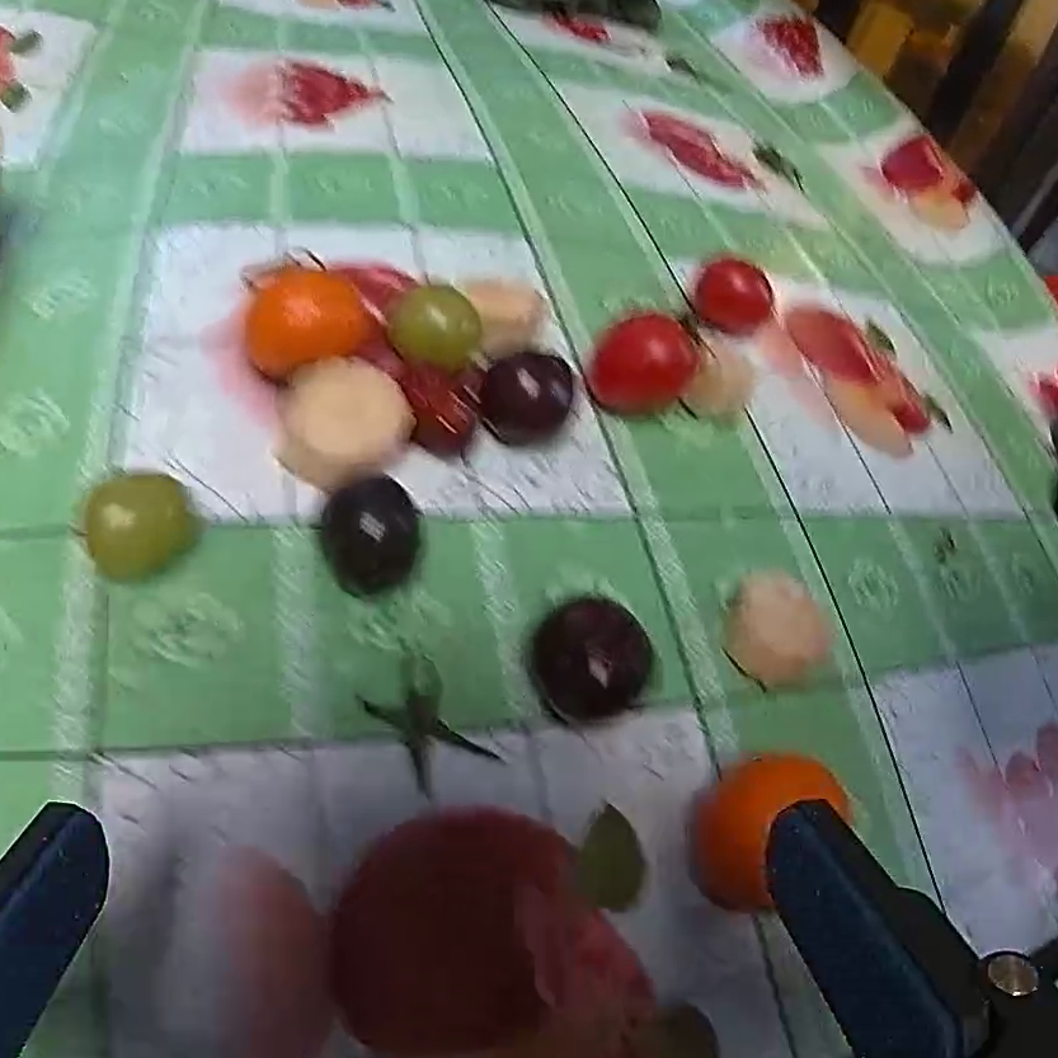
What's the actual width across the dark plum, in centimeters?
Answer: About 2.7cm
Let me know the depth of the green grape. Answer in centimeters.
Answer: About 21.5cm
How far is the green fruit-print tablecloth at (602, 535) from me, looking through this camera, in centimeters?
Answer: About 20.9cm
